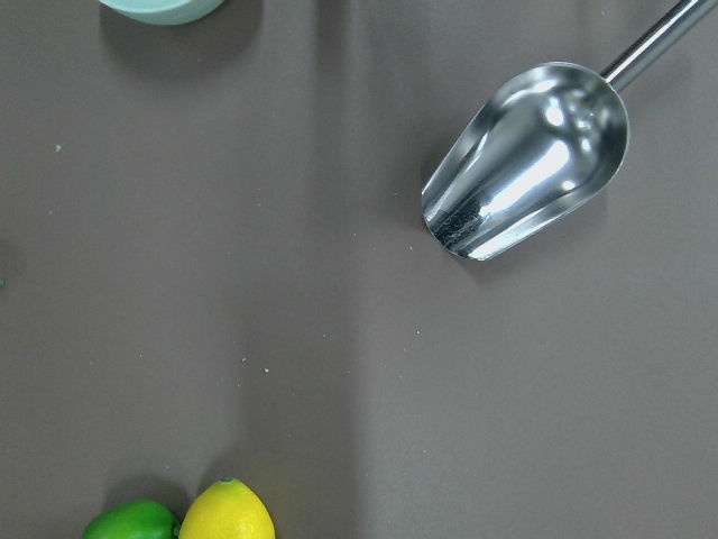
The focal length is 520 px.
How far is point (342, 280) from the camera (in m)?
0.40
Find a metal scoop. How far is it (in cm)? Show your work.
Pixel: (527, 164)
Opposite edges: (525, 71), (622, 162)
Span in the image = sqrt((622 - 525)^2 + (162 - 71)^2) = 133 px
Physical span: about 9.0 cm
Depth = focal length * physical span / span in the image = 520 * 9.0 / 133 = 35.2 cm
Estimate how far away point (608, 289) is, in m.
0.38
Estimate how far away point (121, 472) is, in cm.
40.3
